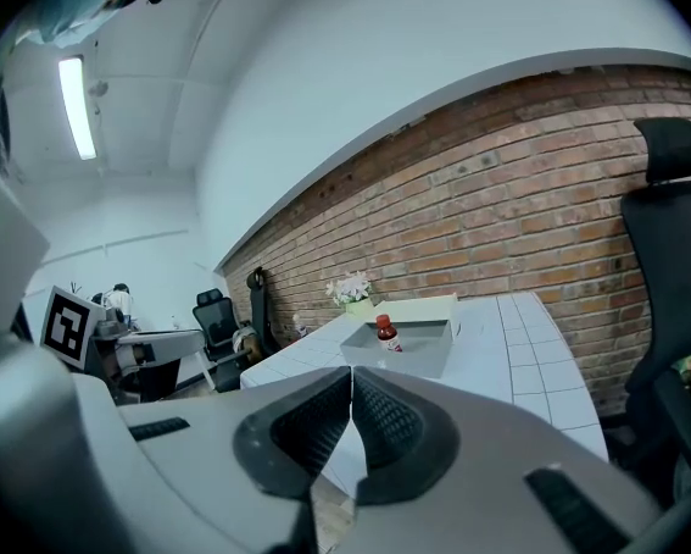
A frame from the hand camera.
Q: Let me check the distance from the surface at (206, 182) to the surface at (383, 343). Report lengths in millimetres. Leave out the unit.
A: 2840
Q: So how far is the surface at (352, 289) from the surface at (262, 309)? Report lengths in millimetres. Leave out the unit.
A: 887
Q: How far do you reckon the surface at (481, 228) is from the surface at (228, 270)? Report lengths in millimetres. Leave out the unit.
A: 2769
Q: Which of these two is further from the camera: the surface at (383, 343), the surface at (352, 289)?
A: surface at (352, 289)
